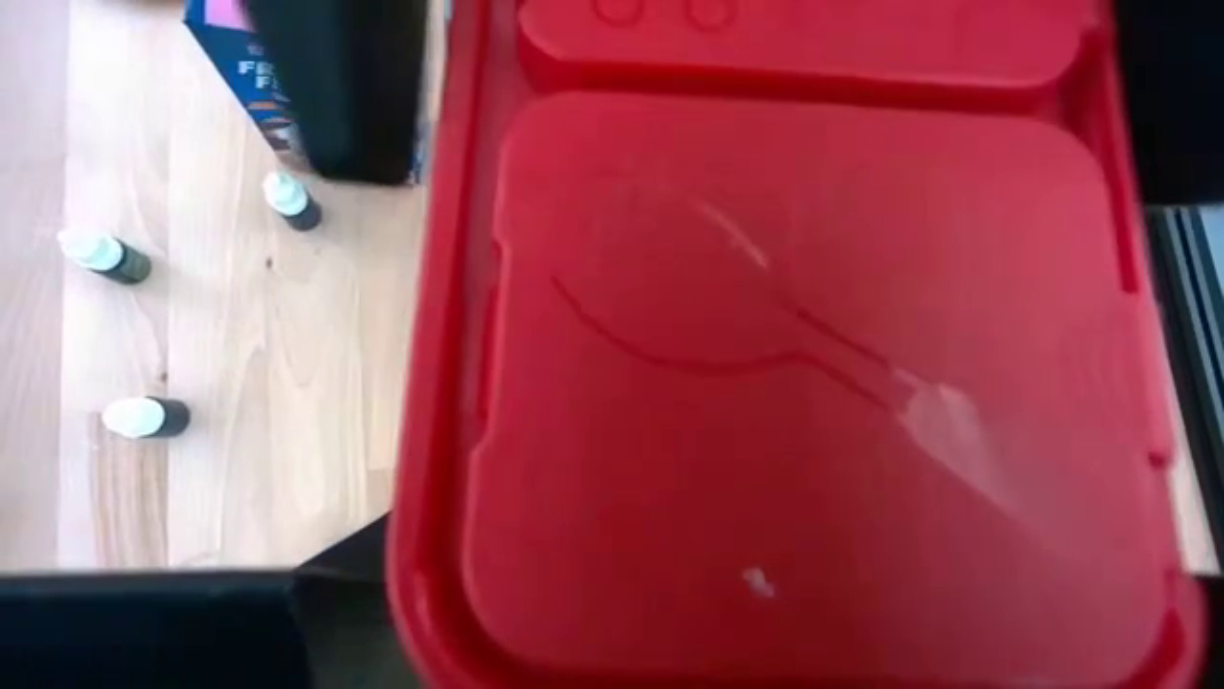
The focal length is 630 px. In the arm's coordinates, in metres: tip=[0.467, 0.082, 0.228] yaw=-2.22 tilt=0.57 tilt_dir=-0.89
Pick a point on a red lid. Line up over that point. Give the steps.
Red lid: pixel (804, 364)
Going straight down, the gripper lands at: (669, 449)
Offset right in the image: about -0.004 m
Offset up in the image: about 0.005 m
Image right, in the arm's axes = (cos(yaw), sin(yaw)) = (cos(-2.22), sin(-2.22)) = (-0.605, -0.797)
Image up, in the arm's axes = (-sin(yaw), cos(yaw)) = (0.797, -0.605)
Move = offset right * image right + offset up * image up = -0.004 * (-0.605, -0.797) + 0.005 * (0.797, -0.605) = (0.006, 0.000) m
New position = tip + move = (0.467, 0.082) + (0.006, 0.000) = (0.473, 0.082) m
Distance to move = sqrt(0.006^2 + 0.000^2) = 0.006 m
Lined up already (within 0.02 m)? 0.006 < 0.02, so yes
